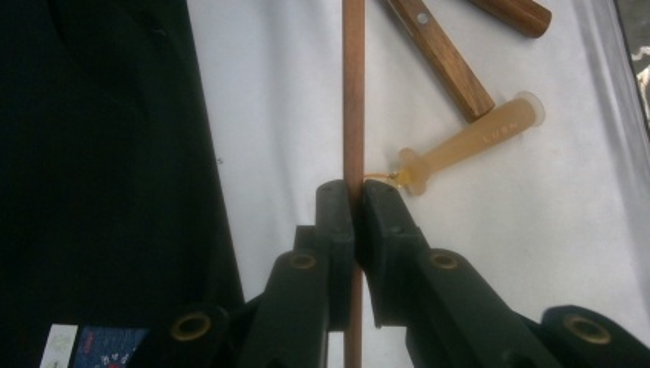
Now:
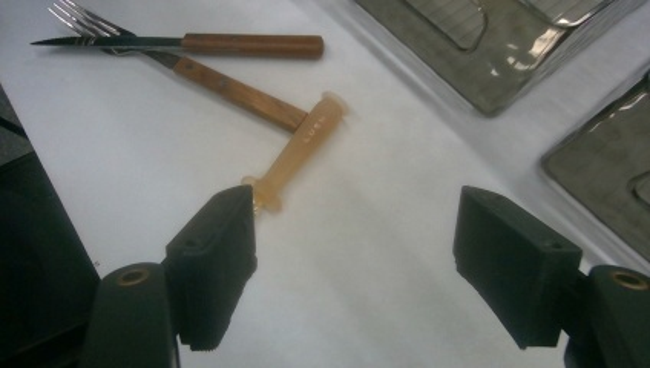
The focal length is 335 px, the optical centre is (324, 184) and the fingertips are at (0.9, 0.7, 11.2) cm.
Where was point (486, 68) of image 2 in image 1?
out of view
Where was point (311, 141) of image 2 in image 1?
[490, 142]
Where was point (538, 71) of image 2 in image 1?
out of view
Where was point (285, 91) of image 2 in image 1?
[479, 61]
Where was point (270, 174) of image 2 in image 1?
[430, 156]
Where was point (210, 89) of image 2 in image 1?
[404, 19]
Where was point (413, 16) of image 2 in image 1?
out of view
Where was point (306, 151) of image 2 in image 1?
[478, 149]
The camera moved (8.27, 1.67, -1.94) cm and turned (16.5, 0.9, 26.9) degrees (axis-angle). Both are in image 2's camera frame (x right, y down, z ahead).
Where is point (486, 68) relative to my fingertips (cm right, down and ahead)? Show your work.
Match in image 1: out of view, so can't triangulate
Depth ≈ 19.1 cm
Right of the camera = (x - centre x) · depth / focal length = (486 - 324) · 19.1 / 335 = 9.2 cm
Down from the camera = (y - centre y) · depth / focal length = (68 - 184) · 19.1 / 335 = -6.6 cm
From the fingertips = (right, down, depth) - fingertips = (9.2, -6.6, 19.1) - (0.9, 0.7, 11.2) = (8.3, -7.3, 7.9) cm
If I closed now, would that point be between the fingertips? no
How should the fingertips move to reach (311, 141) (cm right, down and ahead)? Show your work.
Match in image 1: (490, 142)
Lens distortion: small
Without the rotation = (490, 142) rotated by (-16.5, -0.9, -26.9) degrees = (466, 168)
Parallax in x = 466 - 311 = 155 px
Pixels from centre = 466 - 324 = 142 px
Depth = (focal length · move right - pixels from centre · move ahead) / parallax = (335 · 8.27 - 142 · (-1.94)) / 155 = (2770.45 - (-275.48)) / 155 = 3045.93 / 155 = 19.7 cm
Right of the camera = (x - centre x) · depth / focal length = (311 - 324) · 19.7 / 335 = -0.8 cm
Down from the camera = (y - centre y) · depth / focal length = (141 - 184) · 19.7 / 335 = -2.5 cm
From the fingertips = (right, down, depth) - fingertips = (-0.8, -2.5, 19.7) - (0.9, 0.7, 11.2) = (-1.7, -3.2, 8.5) cm
If I closed now, would that point be between the fingertips? no
